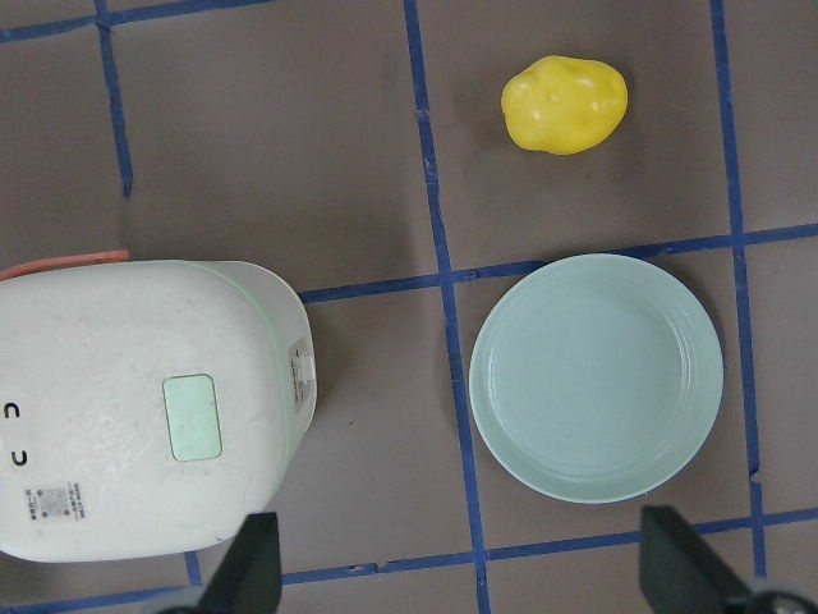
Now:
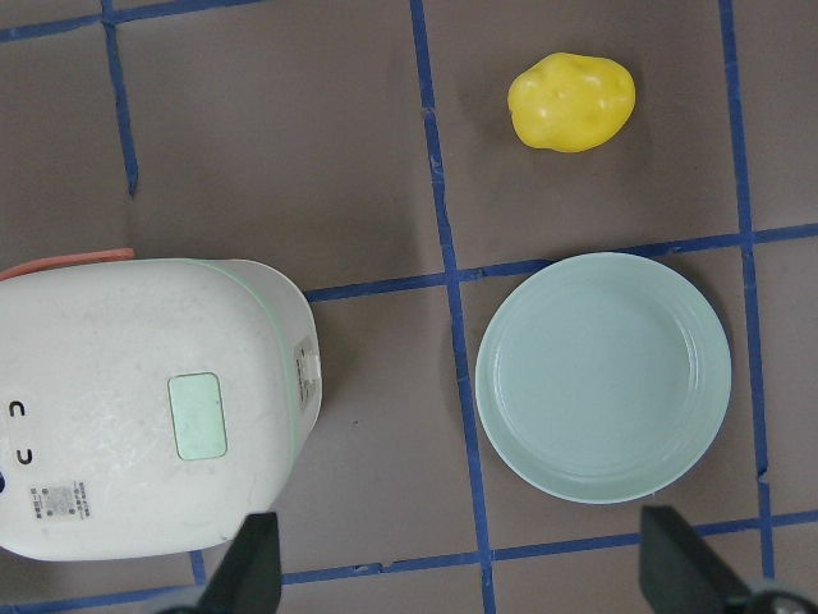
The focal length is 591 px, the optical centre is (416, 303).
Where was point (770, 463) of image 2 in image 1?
[761, 462]
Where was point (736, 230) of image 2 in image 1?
[728, 232]
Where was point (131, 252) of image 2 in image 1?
[125, 254]
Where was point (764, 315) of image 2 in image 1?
[756, 315]
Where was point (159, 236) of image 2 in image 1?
[153, 237]
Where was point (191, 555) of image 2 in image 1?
[185, 556]
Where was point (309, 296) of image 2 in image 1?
[304, 297]
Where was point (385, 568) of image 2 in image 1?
[380, 568]
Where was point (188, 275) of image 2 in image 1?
[183, 277]
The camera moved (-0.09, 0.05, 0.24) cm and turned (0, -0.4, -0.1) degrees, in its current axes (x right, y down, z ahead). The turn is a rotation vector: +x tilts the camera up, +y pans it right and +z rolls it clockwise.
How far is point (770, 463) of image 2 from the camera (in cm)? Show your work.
In image 1: (761, 462)
Lens distortion: small
With the camera's turn undone = (761, 462) rotated by (0, 0.4, 0.1) degrees = (766, 463)
Disparity in x = 766 − 770 = -4 px, too small to triangulate
Depth ≈ 49.5 cm
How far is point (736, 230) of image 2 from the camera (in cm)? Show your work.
In image 1: (728, 232)
Lens distortion: small
With the camera's turn undone = (728, 232) rotated by (0, 0.4, 0.1) degrees = (733, 232)
Disparity in x = 733 − 736 = -3 px, too small to triangulate
Depth ≈ 47.6 cm
